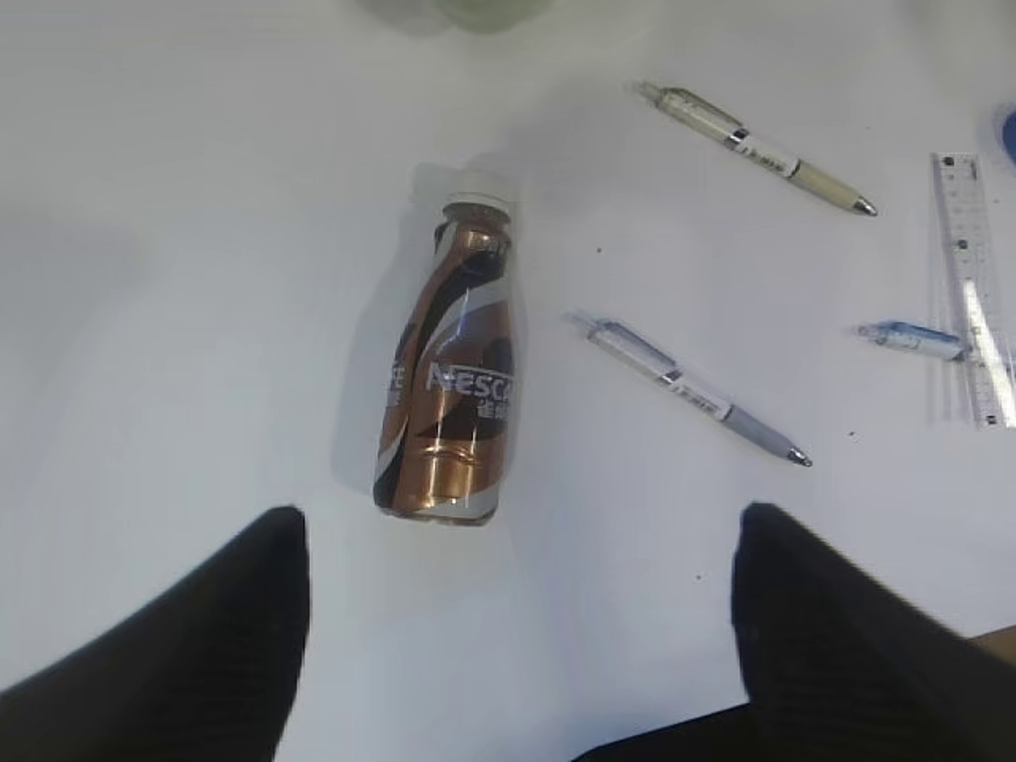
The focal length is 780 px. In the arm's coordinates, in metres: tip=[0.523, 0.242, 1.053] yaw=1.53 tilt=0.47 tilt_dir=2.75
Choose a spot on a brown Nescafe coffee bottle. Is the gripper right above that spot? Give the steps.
Brown Nescafe coffee bottle: at (453, 369)
Where the gripper would land: (431, 461)
Offset right in the picture ≈ 0.009 m
Offset up in the picture ≈ 0.039 m
Picture right, in the arm's axes = (cos(yaw), sin(yaw)) = (cos(1.53), sin(1.53)) = (0.041, 0.999)
Picture up, in the arm's axes = (-sin(yaw), cos(yaw)) = (-0.999, 0.041)
Move = offset right · picture right + offset up · picture up = 0.009 · (0.041, 0.999) + 0.039 · (-0.999, 0.041) = (-0.039, 0.011) m
New position = tip + move = (0.523, 0.242) + (-0.039, 0.011) = (0.484, 0.253) m
Distance to move = √((-0.039)² + 0.011²) = 0.041 m
Lined up (within 0.02 m)? 0.041 ≥ 0.02, so no
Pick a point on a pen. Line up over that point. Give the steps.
Pen: at (675, 102)
Where the gripper would land: (431, 461)
Offset right in the picture ≈ 0.132 m
Offset up in the picture ≈ 0.187 m
Picture right, in the arm's axes = (cos(yaw), sin(yaw)) = (cos(1.53), sin(1.53)) = (0.041, 0.999)
Picture up, in the arm's axes = (-sin(yaw), cos(yaw)) = (-0.999, 0.041)
Move = offset right · picture right + offset up · picture up = 0.132 · (0.041, 0.999) + 0.187 · (-0.999, 0.041) = (-0.181, 0.140) m
New position = tip + move = (0.523, 0.242) + (-0.181, 0.140) = (0.342, 0.382) m
Distance to move = √((-0.181)² + 0.140²) = 0.229 m
Already lined up (within 0.02 m)? 0.229 ≥ 0.02, so no
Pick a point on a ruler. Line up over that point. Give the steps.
Ruler: at (972, 273)
Where the gripper would land: (431, 461)
Offset right in the picture ≈ 0.306 m
Offset up in the picture ≈ 0.100 m
Picture right, in the arm's axes = (cos(yaw), sin(yaw)) = (cos(1.53), sin(1.53)) = (0.041, 0.999)
Picture up, in the arm's axes = (-sin(yaw), cos(yaw)) = (-0.999, 0.041)
Move = offset right · picture right + offset up · picture up = 0.306 · (0.041, 0.999) + 0.100 · (-0.999, 0.041) = (-0.087, 0.310) m
New position = tip + move = (0.523, 0.242) + (-0.087, 0.310) = (0.436, 0.552) m
Distance to move = √((-0.087)² + 0.310²) = 0.322 m
Already lined up (within 0.02 m)? 0.322 ≥ 0.02, so no
